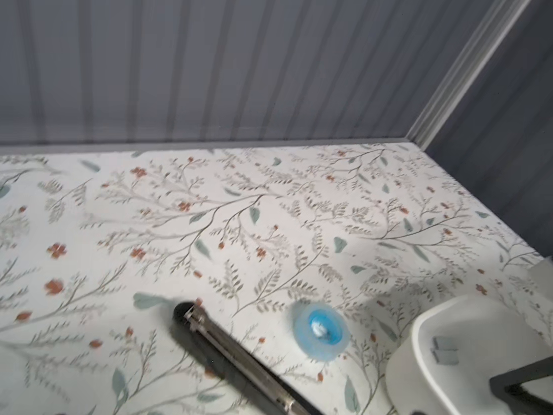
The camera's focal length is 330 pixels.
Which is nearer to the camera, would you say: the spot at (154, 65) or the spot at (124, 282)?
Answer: the spot at (124, 282)
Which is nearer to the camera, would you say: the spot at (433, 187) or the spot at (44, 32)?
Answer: the spot at (44, 32)
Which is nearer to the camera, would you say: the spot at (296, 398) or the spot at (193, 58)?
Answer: the spot at (296, 398)
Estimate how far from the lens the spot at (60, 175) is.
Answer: 14.3 inches
